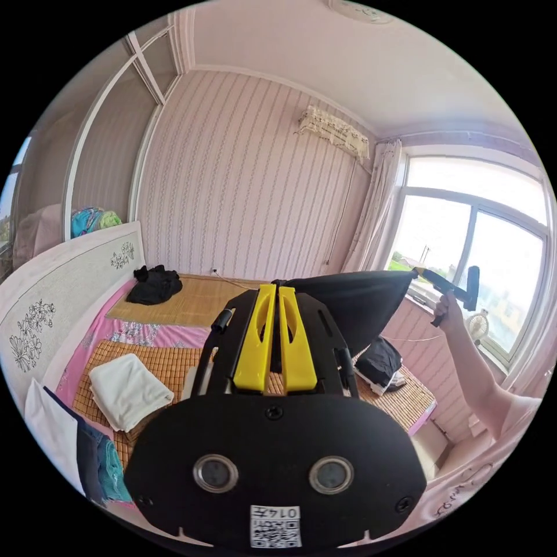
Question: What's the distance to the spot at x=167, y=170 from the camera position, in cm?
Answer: 122.3 cm.

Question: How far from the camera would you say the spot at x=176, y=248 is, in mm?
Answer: 1634 mm.

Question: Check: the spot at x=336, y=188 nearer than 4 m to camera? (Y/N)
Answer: Y.

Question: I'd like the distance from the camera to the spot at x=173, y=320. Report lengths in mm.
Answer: 993 mm.

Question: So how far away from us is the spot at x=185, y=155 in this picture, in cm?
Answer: 121.7 cm.

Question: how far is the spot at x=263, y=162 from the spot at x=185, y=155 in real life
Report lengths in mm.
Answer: 870 mm.

